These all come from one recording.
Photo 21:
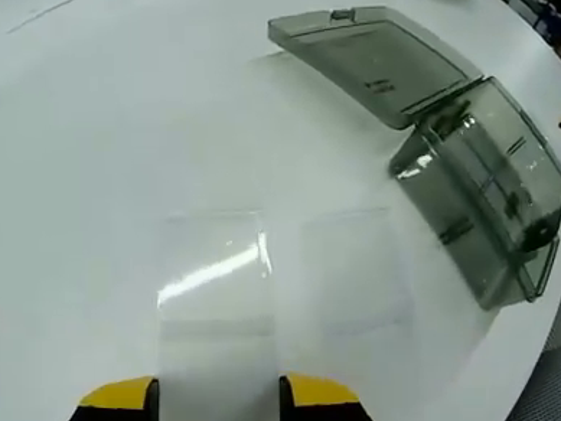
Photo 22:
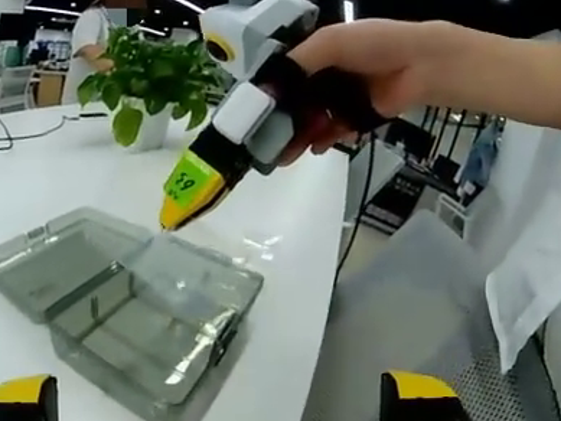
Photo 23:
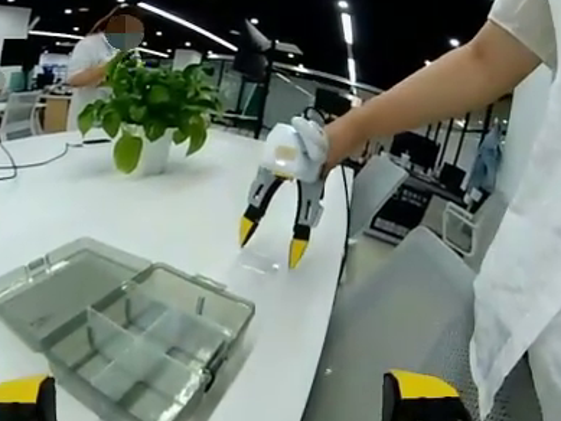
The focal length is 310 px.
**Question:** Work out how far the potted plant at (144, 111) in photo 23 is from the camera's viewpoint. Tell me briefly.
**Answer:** Estimated at 62.0 cm.

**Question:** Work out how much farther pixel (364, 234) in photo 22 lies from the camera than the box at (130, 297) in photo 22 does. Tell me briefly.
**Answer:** Roughly 251.9 cm farther from the camera.

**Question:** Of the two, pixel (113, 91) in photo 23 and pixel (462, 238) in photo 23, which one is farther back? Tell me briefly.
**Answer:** I'd go with pixel (462, 238) in photo 23.

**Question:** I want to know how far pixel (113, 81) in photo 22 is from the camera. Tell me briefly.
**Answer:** Close to 57.6 cm.

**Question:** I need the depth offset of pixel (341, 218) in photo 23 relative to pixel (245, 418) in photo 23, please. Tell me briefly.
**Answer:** Looks like 59.1 cm.

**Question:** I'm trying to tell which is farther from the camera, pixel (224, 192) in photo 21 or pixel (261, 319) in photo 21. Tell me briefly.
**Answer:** Pixel (224, 192) in photo 21.

